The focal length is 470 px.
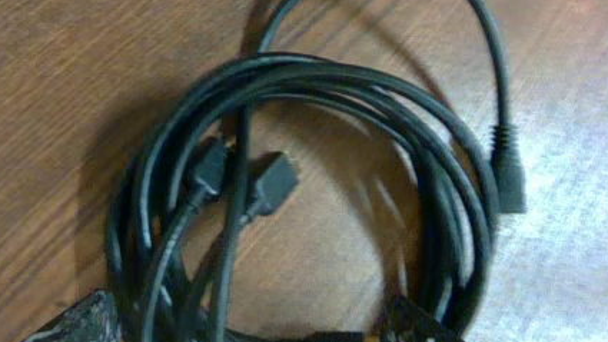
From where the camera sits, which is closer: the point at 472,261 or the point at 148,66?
the point at 148,66

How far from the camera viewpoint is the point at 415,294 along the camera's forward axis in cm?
19.4

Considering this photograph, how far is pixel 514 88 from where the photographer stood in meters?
0.24

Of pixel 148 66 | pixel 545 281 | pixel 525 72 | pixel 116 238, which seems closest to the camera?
pixel 116 238

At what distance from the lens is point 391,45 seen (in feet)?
0.71

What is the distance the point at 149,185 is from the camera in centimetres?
15.3

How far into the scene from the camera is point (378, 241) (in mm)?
193

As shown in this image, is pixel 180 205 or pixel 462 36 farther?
pixel 462 36

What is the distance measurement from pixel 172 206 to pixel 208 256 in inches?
0.83

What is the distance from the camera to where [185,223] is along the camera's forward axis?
151 mm

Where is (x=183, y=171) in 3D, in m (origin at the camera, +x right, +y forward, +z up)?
(-0.042, 0.158, 0.000)

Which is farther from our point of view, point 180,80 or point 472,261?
point 472,261

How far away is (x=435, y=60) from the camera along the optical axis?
0.738ft

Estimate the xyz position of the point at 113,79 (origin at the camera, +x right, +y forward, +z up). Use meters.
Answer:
(-0.072, 0.168, 0.035)

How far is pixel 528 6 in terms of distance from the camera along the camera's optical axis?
10.08 inches

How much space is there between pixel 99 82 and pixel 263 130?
0.215 ft

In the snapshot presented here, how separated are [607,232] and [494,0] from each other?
0.419 ft

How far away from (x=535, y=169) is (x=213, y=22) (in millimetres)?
165

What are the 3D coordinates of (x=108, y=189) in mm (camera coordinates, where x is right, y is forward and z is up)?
(-70, 159, -7)

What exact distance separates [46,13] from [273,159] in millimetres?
102

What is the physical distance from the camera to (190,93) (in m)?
0.16

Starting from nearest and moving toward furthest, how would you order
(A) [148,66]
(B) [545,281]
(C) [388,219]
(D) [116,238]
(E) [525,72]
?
(D) [116,238] < (A) [148,66] < (C) [388,219] < (B) [545,281] < (E) [525,72]

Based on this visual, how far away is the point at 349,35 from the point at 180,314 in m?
0.14
